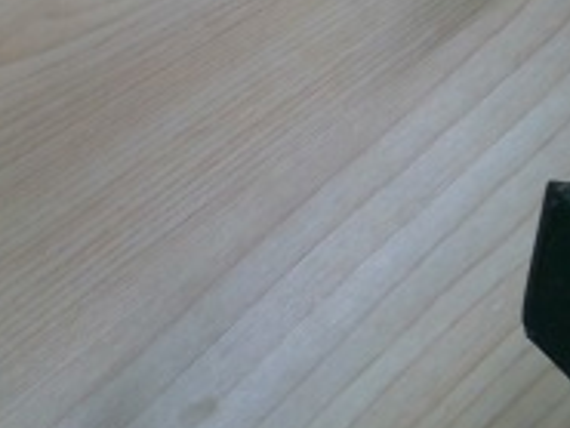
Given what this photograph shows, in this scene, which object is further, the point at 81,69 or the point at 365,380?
the point at 81,69

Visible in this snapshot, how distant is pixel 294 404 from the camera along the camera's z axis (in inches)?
6.21

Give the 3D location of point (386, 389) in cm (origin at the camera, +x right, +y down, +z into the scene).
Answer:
(2.2, 3.9, 16.0)

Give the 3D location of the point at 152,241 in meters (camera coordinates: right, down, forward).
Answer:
(-0.035, 0.007, 0.172)

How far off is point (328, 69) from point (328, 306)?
7.0cm

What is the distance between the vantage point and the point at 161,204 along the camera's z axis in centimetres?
17.7

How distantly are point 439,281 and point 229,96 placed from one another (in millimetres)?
75

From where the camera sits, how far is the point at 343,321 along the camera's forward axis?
0.546ft

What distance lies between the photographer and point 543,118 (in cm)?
19.2

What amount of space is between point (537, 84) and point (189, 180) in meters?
0.098

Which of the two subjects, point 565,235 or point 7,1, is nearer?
point 565,235

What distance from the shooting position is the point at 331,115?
0.624ft

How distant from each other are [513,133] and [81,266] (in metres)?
0.119

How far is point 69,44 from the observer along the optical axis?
198 millimetres

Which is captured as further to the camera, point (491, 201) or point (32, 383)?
point (491, 201)

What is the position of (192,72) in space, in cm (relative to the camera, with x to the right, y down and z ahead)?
(-2.8, -4.2, 19.5)

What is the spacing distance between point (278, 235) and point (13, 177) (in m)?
0.076

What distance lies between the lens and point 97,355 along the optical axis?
6.29 inches

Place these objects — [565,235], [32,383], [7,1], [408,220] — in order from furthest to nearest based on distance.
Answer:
[7,1] > [408,220] > [32,383] > [565,235]

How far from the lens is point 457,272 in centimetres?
17.3

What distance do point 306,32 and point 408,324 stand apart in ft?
0.296

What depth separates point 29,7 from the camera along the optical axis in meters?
0.204

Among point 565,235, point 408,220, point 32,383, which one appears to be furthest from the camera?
point 408,220
